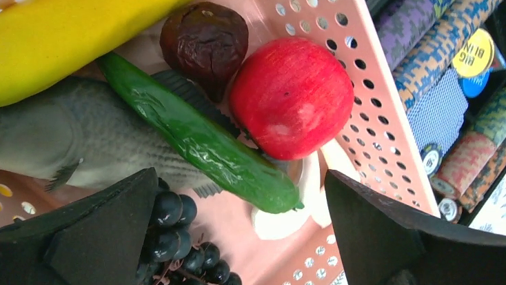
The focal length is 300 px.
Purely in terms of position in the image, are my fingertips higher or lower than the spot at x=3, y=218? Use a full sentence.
In the image, the fingertips appear higher than the spot at x=3, y=218.
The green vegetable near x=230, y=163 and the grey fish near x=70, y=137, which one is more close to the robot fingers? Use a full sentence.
Looking at the green vegetable and the grey fish near x=70, y=137, the one closer to the robot's fingers is the green vegetable.
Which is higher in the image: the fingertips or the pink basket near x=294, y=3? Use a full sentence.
The pink basket near x=294, y=3 is higher in the image.
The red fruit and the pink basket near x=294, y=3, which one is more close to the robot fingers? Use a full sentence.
Looking at the red fruit and the pink basket, the one closer to the robot's fingers is the red fruit.
